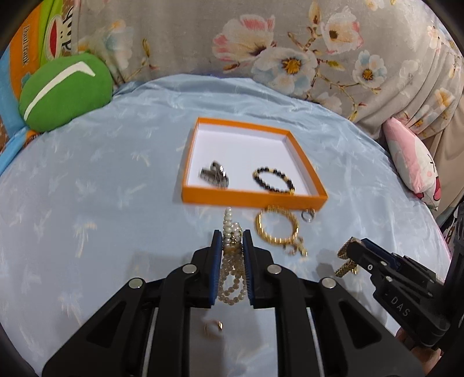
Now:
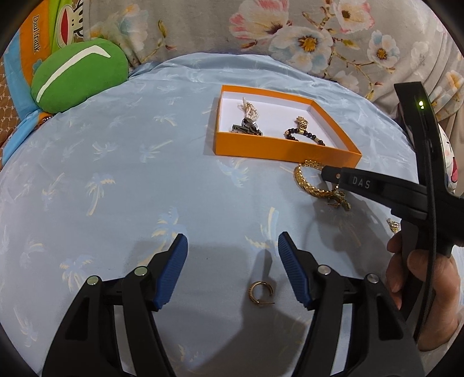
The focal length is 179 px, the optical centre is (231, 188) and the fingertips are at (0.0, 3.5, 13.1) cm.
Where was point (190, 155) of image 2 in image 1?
[160, 202]
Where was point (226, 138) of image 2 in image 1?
[192, 191]
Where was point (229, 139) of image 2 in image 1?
[195, 192]
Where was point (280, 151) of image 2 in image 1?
[243, 200]
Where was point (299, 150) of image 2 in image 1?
[261, 199]
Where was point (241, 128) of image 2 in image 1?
[209, 173]
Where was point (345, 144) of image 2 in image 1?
[314, 183]
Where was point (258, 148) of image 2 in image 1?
[222, 198]
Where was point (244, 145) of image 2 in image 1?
[208, 196]
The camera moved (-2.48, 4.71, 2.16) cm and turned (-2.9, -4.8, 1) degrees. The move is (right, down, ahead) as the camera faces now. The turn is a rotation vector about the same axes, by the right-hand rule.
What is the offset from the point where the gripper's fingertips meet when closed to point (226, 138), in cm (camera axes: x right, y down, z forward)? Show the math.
Match in image 1: (192, 191)
Lens distortion: small
Without the rotation = (192, 191) rotated by (2.9, 4.8, -1) degrees = (207, 182)
Parallax in y = 182 - 138 = 44 px
Pixels from centre = 182 - 188 = -6 px
Depth = (focal length * move down - pixels from centre * move ahead) / parallax = (179 * 4.71 - (-6) * 2.16) / 44 = (843.09 - (-12.96)) / 44 = 856.05 / 44 = 19.5 cm
Right of the camera ~ -0.6 cm
Down from the camera ~ -5.6 cm
From the fingertips = (right, down, depth) - fingertips = (-0.6, -5.6, 19.5) - (0.0, 3.5, 13.1) = (-0.6, -9.1, 6.4) cm
Between the fingers? no
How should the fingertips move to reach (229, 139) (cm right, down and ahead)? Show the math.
Match in image 1: (195, 192)
Lens distortion: small
Without the rotation = (195, 192) rotated by (2.9, 4.8, -1) degrees = (210, 183)
Parallax in y = 183 - 139 = 44 px
Pixels from centre = 183 - 188 = -5 px
Depth = (focal length * move down - pixels from centre * move ahead) / parallax = (179 * 4.71 - (-5) * 2.16) / 44 = (843.09 - (-10.8)) / 44 = 853.89 / 44 = 19.4 cm
Right of the camera ~ -0.3 cm
Down from the camera ~ -5.5 cm
From the fingertips = (right, down, depth) - fingertips = (-0.3, -5.5, 19.4) - (0.0, 3.5, 13.1) = (-0.3, -9.0, 6.3) cm
Between the fingers? no
